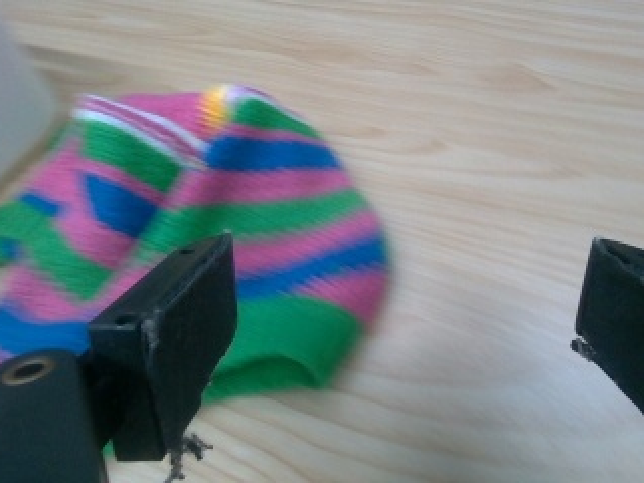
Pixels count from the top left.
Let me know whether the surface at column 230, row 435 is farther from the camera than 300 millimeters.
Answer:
Nope
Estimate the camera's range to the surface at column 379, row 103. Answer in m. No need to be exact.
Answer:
0.25 meters
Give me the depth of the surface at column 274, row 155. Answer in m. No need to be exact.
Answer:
0.18 meters
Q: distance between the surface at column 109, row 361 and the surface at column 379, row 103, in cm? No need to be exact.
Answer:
21 centimeters
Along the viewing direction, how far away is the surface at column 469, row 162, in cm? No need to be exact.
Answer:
21 centimeters
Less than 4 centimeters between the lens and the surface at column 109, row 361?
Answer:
Nope
